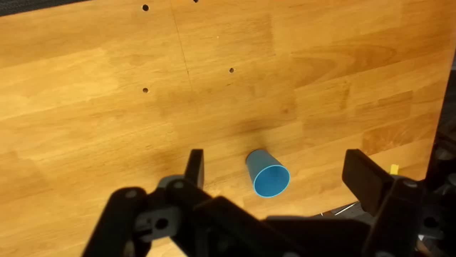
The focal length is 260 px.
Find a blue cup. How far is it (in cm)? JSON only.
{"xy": [269, 175], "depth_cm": 56.5}
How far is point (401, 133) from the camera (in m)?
0.644
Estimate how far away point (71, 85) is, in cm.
43.2
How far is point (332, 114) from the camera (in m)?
0.575
